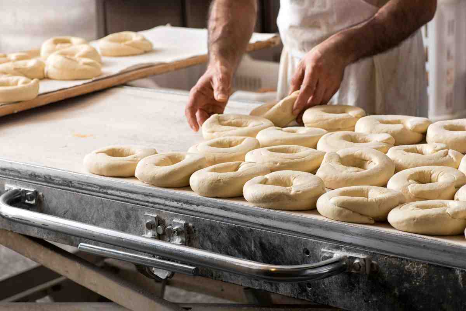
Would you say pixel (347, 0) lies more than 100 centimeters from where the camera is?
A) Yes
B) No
A

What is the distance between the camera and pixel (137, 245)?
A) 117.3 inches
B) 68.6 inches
B

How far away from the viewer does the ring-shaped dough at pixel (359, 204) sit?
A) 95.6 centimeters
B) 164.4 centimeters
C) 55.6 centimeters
B

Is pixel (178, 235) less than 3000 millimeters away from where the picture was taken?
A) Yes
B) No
A

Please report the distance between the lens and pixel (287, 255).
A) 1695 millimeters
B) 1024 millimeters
A

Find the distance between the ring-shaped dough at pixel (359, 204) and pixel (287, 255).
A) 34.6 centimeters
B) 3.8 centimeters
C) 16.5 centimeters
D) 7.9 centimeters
C

